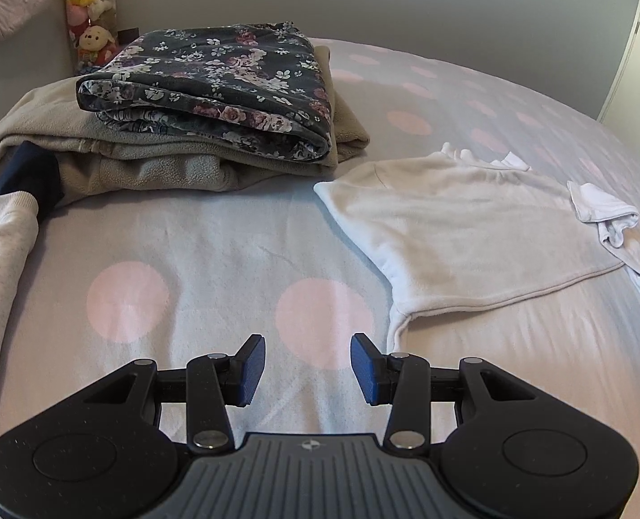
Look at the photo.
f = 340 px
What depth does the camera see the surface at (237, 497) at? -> 4 centimeters.
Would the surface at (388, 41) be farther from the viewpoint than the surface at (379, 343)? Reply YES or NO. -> YES.
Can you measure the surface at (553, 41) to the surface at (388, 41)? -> 103 centimeters.
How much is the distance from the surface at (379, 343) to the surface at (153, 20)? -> 183 centimeters.
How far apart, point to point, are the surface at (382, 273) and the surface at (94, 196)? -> 29 centimeters.
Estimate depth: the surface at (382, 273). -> 26 centimeters.
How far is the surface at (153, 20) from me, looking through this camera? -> 122 centimeters.
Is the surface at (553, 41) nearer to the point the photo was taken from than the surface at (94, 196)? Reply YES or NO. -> NO.
